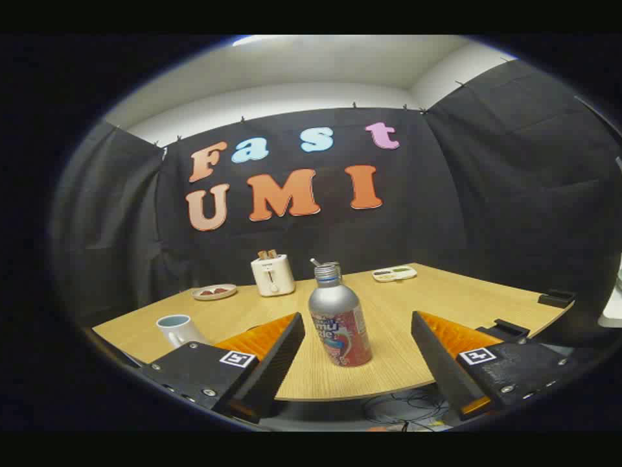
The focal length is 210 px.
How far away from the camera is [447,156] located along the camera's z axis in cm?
91.2

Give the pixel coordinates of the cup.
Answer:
[177, 329]

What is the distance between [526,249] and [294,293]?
1.02m

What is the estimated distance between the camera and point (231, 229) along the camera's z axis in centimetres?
100.4

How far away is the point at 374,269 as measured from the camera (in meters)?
0.99

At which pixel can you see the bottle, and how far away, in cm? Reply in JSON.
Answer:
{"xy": [338, 318], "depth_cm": 23.0}

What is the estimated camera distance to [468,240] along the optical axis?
0.87 meters

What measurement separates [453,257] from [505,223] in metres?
0.35

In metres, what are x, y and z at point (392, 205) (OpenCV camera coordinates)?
(0.402, -0.165, 0.992)

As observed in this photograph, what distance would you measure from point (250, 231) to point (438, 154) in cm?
109.6

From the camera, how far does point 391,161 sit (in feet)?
3.29

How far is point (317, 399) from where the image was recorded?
7.32 inches

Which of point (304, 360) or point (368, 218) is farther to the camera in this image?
point (368, 218)

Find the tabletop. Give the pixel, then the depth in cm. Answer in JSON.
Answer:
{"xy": [449, 298], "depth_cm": 40.2}

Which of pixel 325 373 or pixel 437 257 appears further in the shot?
pixel 437 257

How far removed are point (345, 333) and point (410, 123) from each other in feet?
4.16

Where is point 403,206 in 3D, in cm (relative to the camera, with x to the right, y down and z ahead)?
(45.8, -16.0, 98.7)

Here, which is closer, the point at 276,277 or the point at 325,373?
the point at 325,373

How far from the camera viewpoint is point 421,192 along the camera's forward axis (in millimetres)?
955

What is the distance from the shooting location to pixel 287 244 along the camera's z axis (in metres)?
1.01
